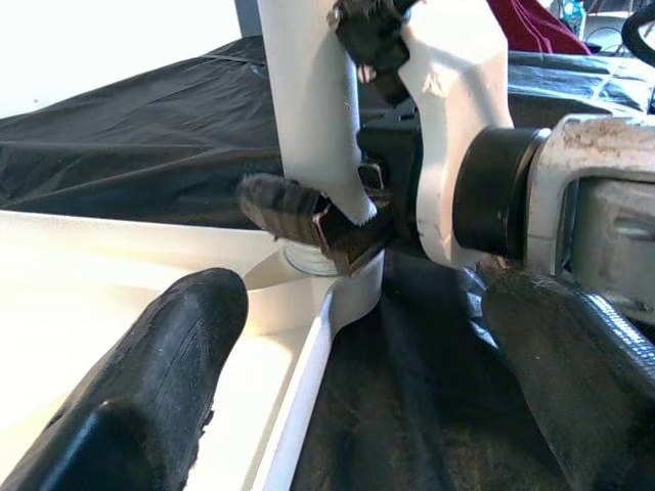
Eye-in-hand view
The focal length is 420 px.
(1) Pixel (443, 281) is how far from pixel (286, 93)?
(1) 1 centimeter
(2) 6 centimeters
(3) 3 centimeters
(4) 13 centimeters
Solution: 4
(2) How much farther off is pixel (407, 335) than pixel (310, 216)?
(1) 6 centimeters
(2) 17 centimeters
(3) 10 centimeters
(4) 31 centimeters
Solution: 1
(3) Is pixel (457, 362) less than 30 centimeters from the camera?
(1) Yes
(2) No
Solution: 1
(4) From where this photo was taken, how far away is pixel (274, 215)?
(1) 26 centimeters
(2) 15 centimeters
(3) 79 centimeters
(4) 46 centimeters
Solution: 2
